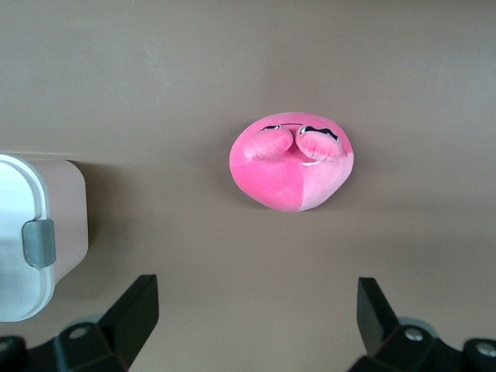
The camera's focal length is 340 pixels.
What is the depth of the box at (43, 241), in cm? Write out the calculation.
Real span ≈ 21.0 cm
Endpoints: (43, 160), (43, 307)
Span in the image = 307 - 160 = 147 px
Depth = focal length · real span / span in the image = 340 · 21.0 / 147 = 48.6 cm
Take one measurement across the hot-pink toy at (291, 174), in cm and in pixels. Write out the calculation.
Real span ≈ 13.7 cm
Endpoints: (291, 113), (291, 211)
Span in the image = 211 - 113 = 98 px
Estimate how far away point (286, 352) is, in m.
0.63
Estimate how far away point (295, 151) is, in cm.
42.1
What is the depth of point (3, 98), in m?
0.58
